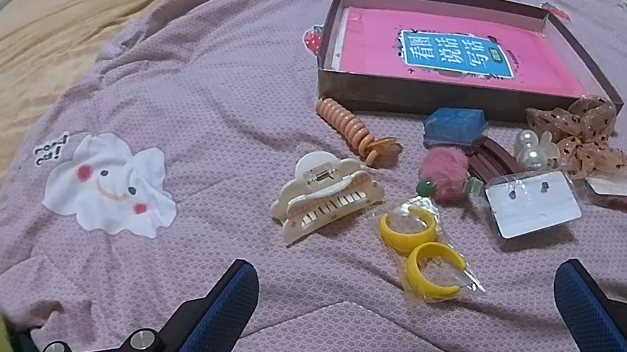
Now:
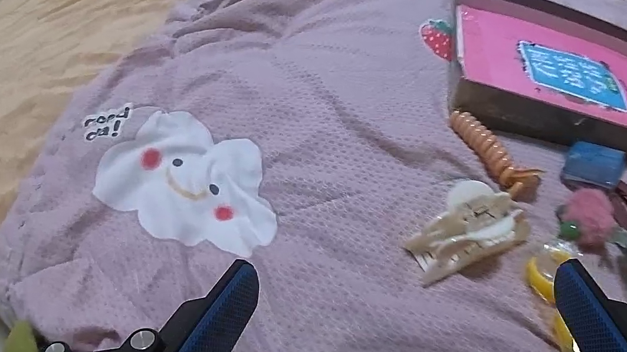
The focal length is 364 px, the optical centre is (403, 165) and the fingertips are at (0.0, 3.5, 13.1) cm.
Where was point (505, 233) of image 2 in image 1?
[345, 192]
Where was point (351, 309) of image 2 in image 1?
[225, 267]
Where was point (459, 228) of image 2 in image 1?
[304, 191]
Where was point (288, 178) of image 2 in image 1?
[183, 172]
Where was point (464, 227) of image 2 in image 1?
[308, 190]
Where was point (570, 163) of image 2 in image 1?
[428, 128]
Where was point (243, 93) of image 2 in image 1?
[153, 112]
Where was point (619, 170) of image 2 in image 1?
[478, 127]
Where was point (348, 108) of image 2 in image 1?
[229, 111]
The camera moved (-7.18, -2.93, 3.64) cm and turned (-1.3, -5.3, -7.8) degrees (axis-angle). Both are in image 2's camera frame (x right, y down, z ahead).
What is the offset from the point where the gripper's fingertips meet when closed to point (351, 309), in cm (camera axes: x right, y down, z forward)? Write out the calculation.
Same point in image 1: (225, 267)
Lens distortion: too large to triangulate
Estimated depth ≈ 17.5 cm
Right of the camera ≈ -2.7 cm
Down from the camera ≈ 7.4 cm
Offset = (right, down, depth) - fingertips = (-2.7, 7.4, 17.5) - (0.0, 3.5, 13.1) = (-2.7, 3.9, 4.4) cm
Between the fingers? no
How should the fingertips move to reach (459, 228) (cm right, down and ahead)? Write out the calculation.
Same point in image 1: (304, 191)
Lens distortion: small
Corrected for the turn = (304, 191) rotated by (1.3, 5.3, 7.8) degrees = (337, 171)
Shift in x = 337 - 459 = -122 px
Pixels from centre = 337 - 403 = -66 px
Depth = (focal length * move right - pixels from centre * move ahead) / shift = (364 * (-7.18) - (-66) * 3.64) / (-122) = (-2613.52 - (-240.24)) / (-122) = -2373.28 / (-122) = 19.5 cm
Right of the camera = (x - centre x) * depth / focal length = (459 - 403) * 19.5 / 364 = 3.0 cm
Down from the camera = (y - centre y) * depth / focal length = (228 - 165) * 19.5 / 364 = 3.4 cm
Offset = (right, down, depth) - fingertips = (3.0, 3.4, 19.5) - (0.0, 3.5, 13.1) = (3.0, -0.1, 6.4) cm
Between the fingers? no
